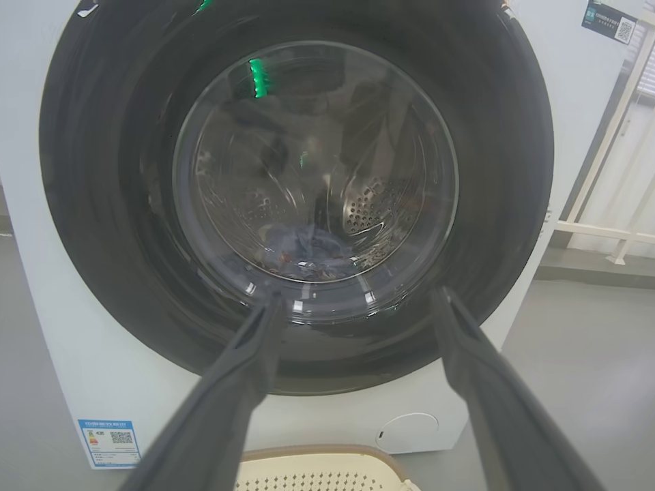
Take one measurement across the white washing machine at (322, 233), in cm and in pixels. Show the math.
Actual size ≈ 58.1 cm
Opposite edges: (16, 233), (549, 233)
Size in pixels = 549 - 16 = 533 px
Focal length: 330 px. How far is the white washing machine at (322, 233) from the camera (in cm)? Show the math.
Distance from the camera = focal length × actual size / size in pixels = 330 × 58.1 / 533 = 36.0 cm
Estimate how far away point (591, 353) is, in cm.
102.6
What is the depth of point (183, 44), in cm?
25.0
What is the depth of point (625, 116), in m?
1.398
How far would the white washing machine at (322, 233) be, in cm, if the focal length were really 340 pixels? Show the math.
Distance from the camera = focal length × actual size / size in pixels = 340 × 58.1 / 533 = 37.1 cm
